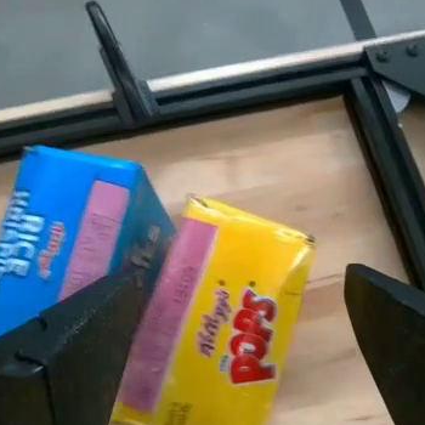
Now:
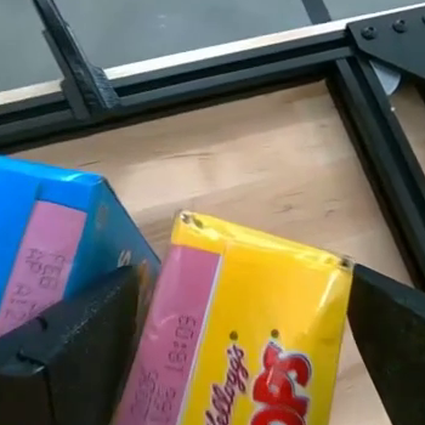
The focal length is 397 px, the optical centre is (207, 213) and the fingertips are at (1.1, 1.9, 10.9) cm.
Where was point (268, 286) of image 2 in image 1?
[251, 251]
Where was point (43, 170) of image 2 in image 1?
[97, 160]
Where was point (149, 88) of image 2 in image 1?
[184, 99]
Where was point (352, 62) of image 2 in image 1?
[366, 82]
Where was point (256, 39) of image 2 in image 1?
[281, 58]
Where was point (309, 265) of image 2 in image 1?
[284, 239]
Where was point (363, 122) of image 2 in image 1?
[372, 134]
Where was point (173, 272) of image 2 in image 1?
[184, 237]
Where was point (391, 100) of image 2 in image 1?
[400, 116]
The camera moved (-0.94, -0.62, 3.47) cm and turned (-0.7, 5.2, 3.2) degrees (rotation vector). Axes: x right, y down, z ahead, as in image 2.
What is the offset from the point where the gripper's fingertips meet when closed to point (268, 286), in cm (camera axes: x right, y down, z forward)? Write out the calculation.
Same point in image 1: (251, 251)
Lens distortion: small
Corrected for the turn = (251, 251) rotated by (0.7, -5.2, -3.2) degrees = (217, 244)
Parallax in x = 217 - 268 = -51 px
Pixels from centre = 217 - 207 = 10 px
Depth = (focal length * move right - pixels from centre * move ahead) / parallax = (397 * (-0.94) - 10 * 3.47) / (-51) = (-373.18 - 34.7) / (-51) = -407.88 / (-51) = 8.0 cm
Right of the camera = (x - centre x) * depth / focal length = (268 - 207) * 8.0 / 397 = 1.2 cm
Down from the camera = (y - centre y) * depth / focal length = (286 - 213) * 8.0 / 397 = 1.5 cm
Offset = (right, down, depth) - fingertips = (1.2, 1.5, 8.0) - (1.1, 1.9, 10.9) = (0.1, -0.4, -2.9) cm
Between the fingers? maybe
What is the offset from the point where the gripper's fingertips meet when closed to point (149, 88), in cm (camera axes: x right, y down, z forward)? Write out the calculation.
Same point in image 1: (184, 99)
Lens distortion: small
Corrected for the turn = (184, 99) rotated by (0.7, -5.2, -3.2) degrees = (141, 95)
Parallax in x = 141 - 149 = -8 px, too small to triangulate
Estimated depth ≈ 22.5 cm
Right of the camera = (x - centre x) * depth / focal length = (149 - 207) * 22.5 / 397 = -3.3 cm
Down from the camera = (y - centre y) * depth / focal length = (88 - 213) * 22.5 / 397 = -7.1 cm
Offset = (right, down, depth) - fingertips = (-3.3, -7.1, 22.5) - (1.1, 1.9, 10.9) = (-4.4, -9.0, 11.6) cm
Between the fingers? no
